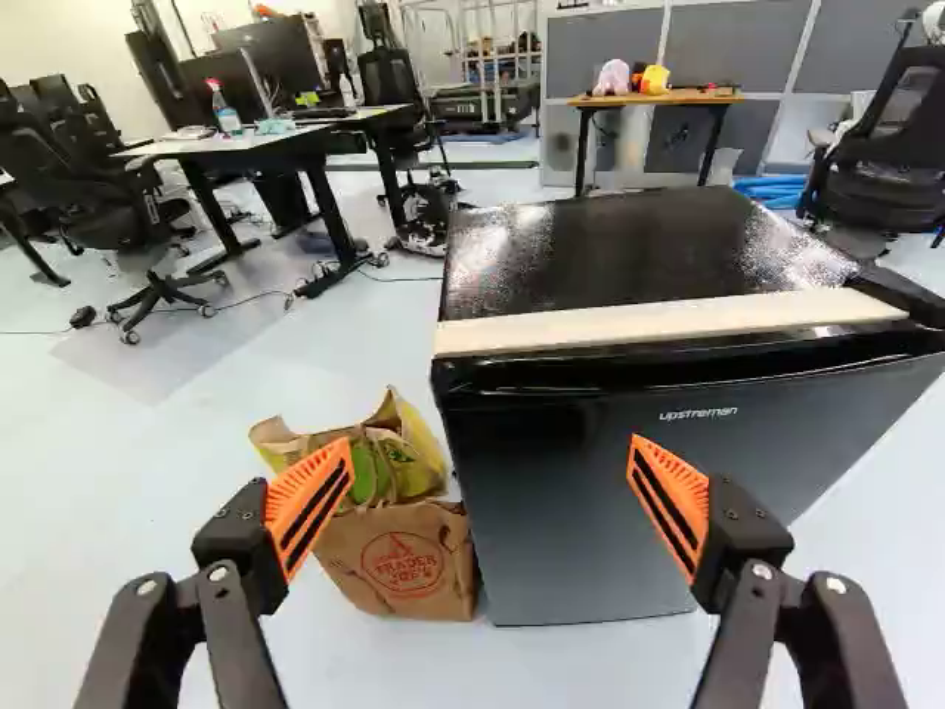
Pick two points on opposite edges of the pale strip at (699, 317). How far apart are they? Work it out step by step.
Actual size ≈ 40.8 cm
Endpoints: (434, 341), (882, 302)
Size in pixels = √((882 − 434)² + (341 − 302)²) = 450 px
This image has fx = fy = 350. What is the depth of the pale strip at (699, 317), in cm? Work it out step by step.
Depth = focal length × actual size / size in pixels = 350 × 40.8 / 450 = 31.7 cm
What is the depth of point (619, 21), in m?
2.272
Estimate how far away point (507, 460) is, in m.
0.355
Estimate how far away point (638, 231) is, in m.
0.457
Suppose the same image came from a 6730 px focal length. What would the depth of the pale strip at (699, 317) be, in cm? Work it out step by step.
Depth = focal length × actual size / size in pixels = 6730 × 40.8 / 450 = 610.2 cm
